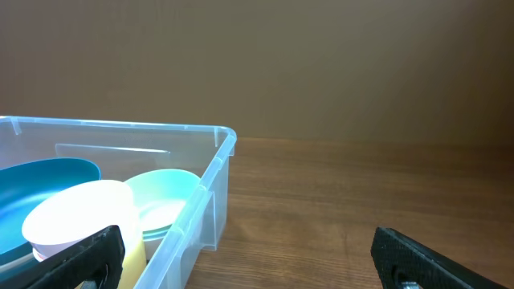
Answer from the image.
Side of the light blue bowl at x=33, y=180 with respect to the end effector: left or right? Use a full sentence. From the hand's current position, the light blue bowl at x=33, y=180 is to the left.
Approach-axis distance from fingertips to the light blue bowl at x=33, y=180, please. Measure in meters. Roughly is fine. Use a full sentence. Looking down the gripper's axis, the fingertips are behind the light blue bowl at x=33, y=180 by 0.24 meters.
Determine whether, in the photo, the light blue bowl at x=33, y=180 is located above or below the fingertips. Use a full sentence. In the photo, the light blue bowl at x=33, y=180 is above the fingertips.
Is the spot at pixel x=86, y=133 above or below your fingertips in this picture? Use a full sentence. In the picture, the spot at pixel x=86, y=133 is above the fingertips.
